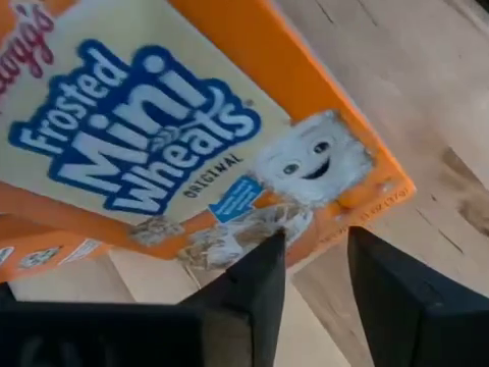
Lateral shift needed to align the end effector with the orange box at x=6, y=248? Left: 10.9 cm
